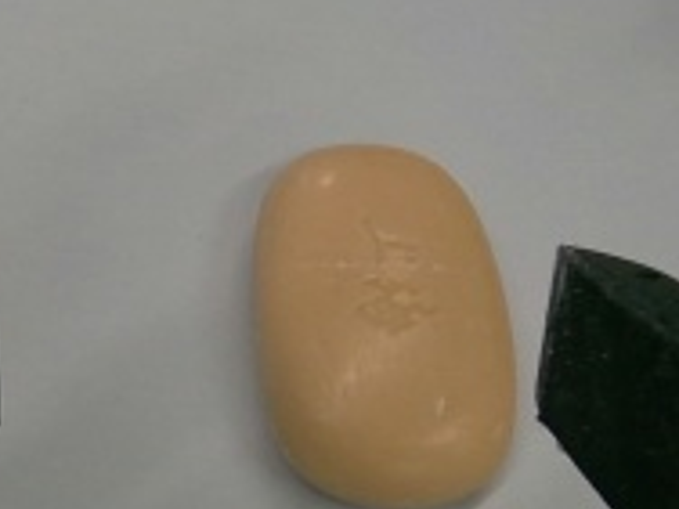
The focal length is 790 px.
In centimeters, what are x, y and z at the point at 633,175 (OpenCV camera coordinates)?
(8.2, -2.3, 24.3)

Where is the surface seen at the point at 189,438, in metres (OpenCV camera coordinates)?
(-0.034, 0.042, 0.176)

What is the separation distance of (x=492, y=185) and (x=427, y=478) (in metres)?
0.097

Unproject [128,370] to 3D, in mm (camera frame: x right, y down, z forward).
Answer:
(-51, 28, 182)

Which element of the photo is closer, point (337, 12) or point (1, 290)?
point (1, 290)

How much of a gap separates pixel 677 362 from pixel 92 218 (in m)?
0.156

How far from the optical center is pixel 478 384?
0.565 feet

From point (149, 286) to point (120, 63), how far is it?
81mm

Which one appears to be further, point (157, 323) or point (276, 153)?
point (276, 153)

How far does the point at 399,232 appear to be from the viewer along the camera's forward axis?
0.187m

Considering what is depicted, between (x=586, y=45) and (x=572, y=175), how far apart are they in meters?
0.057

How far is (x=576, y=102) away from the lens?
256mm

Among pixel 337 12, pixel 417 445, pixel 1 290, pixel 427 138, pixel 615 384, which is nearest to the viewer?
pixel 615 384

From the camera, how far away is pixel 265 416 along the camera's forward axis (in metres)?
0.183

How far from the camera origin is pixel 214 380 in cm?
18.5

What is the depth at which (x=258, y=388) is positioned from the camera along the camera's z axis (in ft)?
0.612

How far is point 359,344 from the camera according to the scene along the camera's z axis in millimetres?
170

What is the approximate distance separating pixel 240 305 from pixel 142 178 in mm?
48

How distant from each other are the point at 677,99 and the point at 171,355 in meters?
0.177

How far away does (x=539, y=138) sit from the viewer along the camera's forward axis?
24.5cm

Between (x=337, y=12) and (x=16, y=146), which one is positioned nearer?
(x=16, y=146)

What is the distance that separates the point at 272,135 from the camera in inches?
9.01

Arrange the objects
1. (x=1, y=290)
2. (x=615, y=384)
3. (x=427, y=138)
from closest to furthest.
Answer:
(x=615, y=384) → (x=1, y=290) → (x=427, y=138)
